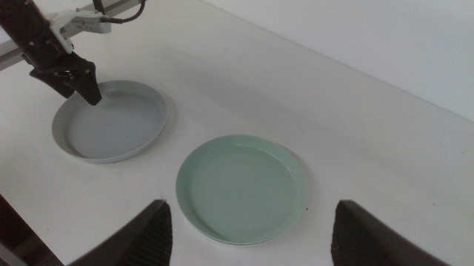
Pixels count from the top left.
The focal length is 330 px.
Input: I want to know how far the grey bowl @ [115, 121] is from the green bowl @ [241, 188].
1: 25 cm
2: 82 cm
3: 37 cm
4: 55 cm
Output: 1
Input: Determine whether the green bowl @ [241, 188] is narrower than 10 cm.
1: Yes
2: No
Output: 2
Input: which is nearer, the grey bowl @ [115, 121] or the green bowl @ [241, 188]
1: the green bowl
2: the grey bowl
Output: 1
